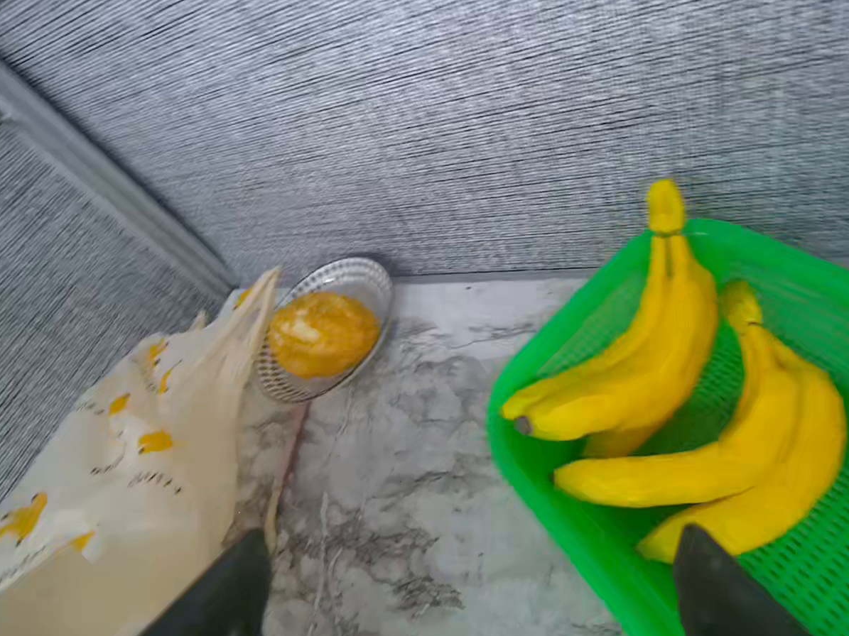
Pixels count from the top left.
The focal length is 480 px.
If the camera panned right, would the banana seen at x=749, y=519's distance from the centre of the view grow?
No
If the wrist turned the camera toward the green basket seen at x=839, y=572, would it be turning left or right?
Right
